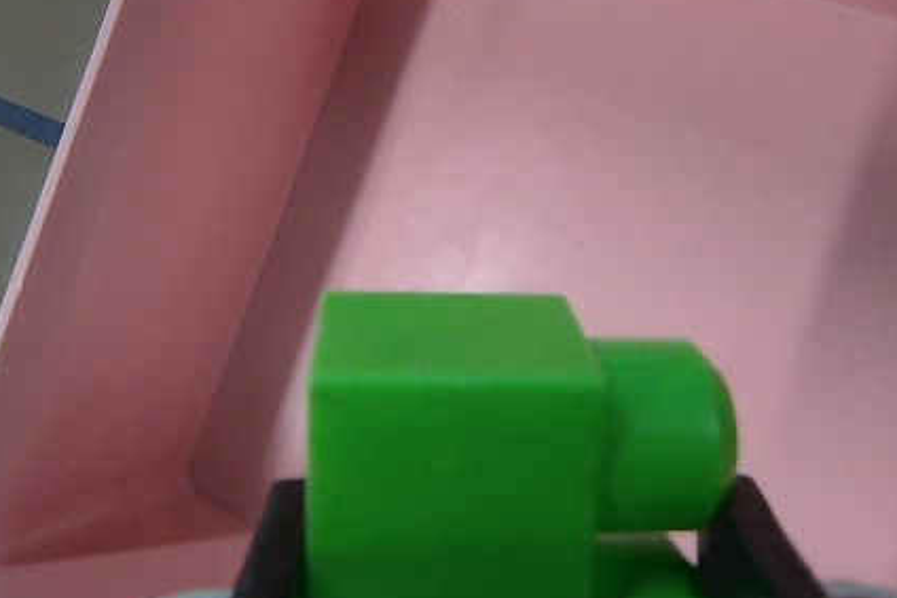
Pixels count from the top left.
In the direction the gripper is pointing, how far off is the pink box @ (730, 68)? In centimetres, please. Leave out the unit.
13.8
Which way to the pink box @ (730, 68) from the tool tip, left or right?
right
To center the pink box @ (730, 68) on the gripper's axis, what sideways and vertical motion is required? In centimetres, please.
right by 7.4 and up by 7.4
